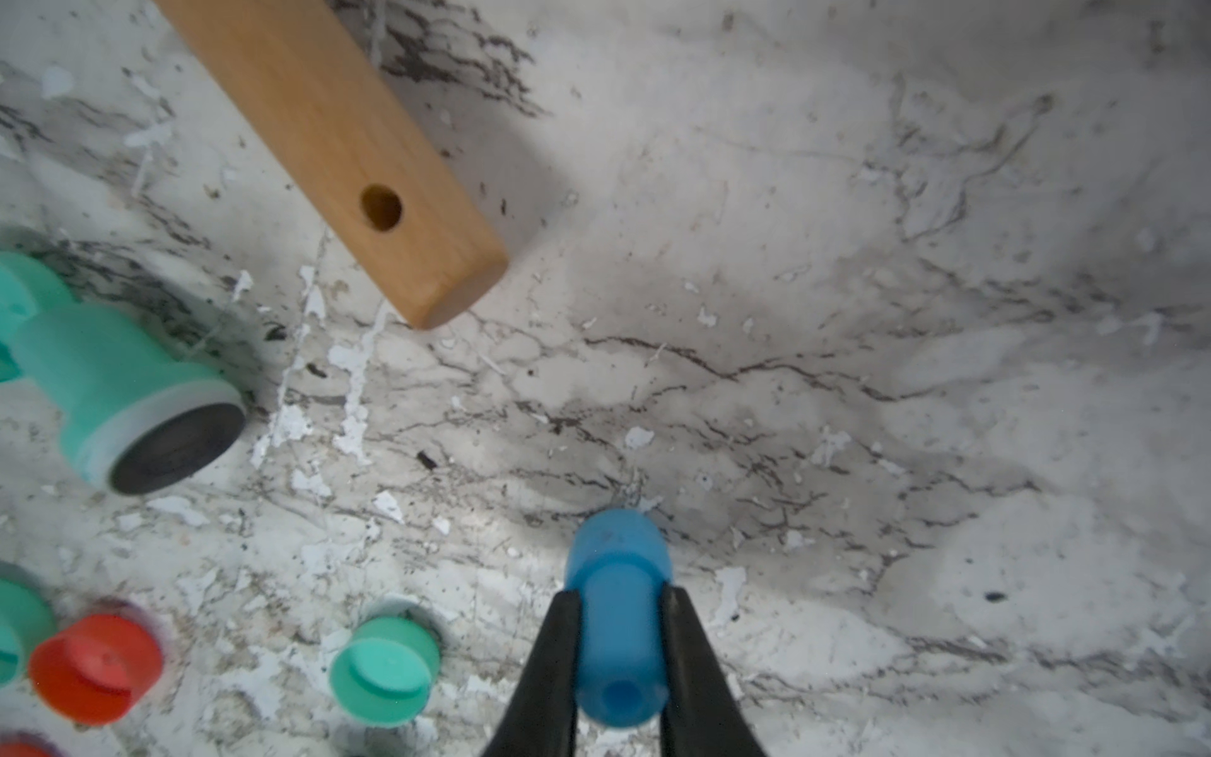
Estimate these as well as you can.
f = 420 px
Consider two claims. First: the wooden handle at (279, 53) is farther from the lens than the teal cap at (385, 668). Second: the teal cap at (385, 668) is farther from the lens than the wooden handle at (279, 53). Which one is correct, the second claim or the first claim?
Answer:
the second claim
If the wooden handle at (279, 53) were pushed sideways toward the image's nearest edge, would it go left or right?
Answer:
left
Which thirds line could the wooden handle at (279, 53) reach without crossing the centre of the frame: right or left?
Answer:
left
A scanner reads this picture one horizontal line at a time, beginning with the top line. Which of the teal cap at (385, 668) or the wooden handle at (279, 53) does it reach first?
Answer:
the wooden handle
